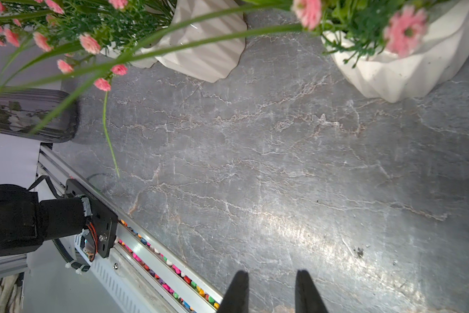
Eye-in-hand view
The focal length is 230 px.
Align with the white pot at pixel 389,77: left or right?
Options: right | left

right

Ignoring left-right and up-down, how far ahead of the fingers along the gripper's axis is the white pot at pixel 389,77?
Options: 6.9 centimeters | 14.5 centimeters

6.9 centimeters

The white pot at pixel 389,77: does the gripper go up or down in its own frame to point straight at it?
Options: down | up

up

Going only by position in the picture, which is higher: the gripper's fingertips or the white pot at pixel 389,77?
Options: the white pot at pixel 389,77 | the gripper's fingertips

the white pot at pixel 389,77

